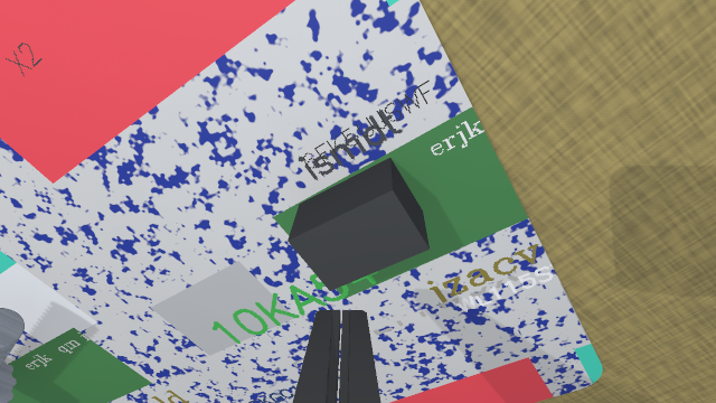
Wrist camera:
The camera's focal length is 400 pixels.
The estimated depth of the block from the camera is 135mm.
Counting only the direction the gripper points, the surface at (578, 289) is ahead of the jaw tips by 44mm.
Taken left-right from the claw, the block is located 6mm to the right.
